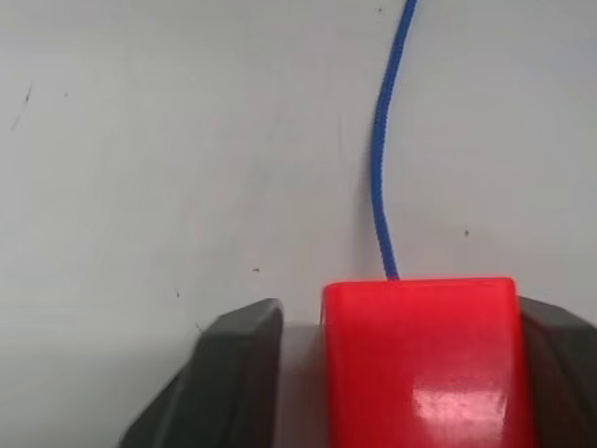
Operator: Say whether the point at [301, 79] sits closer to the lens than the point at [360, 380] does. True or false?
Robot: False
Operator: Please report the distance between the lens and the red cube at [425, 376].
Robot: 77 millimeters
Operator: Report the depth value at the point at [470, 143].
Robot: 121 millimeters
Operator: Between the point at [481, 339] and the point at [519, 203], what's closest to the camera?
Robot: The point at [481, 339]
